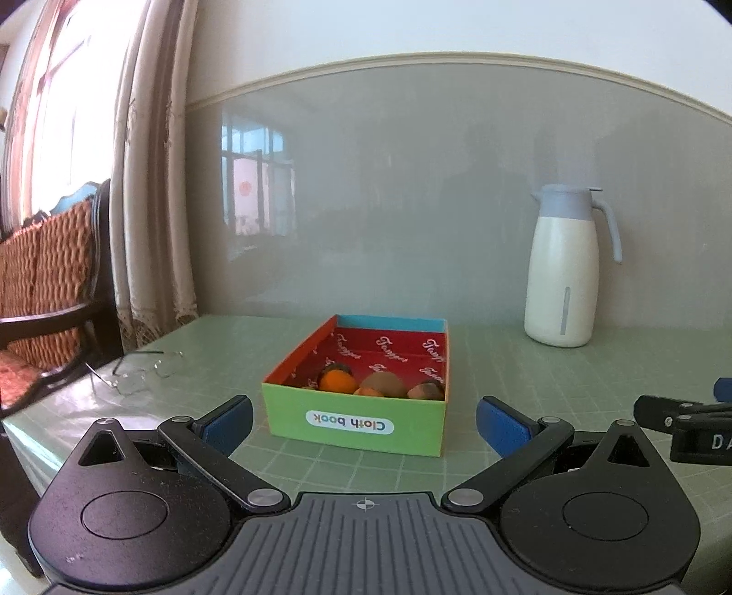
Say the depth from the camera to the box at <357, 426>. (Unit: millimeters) 282
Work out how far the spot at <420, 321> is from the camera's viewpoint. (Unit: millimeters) 486
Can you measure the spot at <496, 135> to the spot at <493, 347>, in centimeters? 39.5
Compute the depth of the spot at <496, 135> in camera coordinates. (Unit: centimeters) 54.9
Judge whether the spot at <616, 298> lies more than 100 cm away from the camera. No.
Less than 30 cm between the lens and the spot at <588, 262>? No.
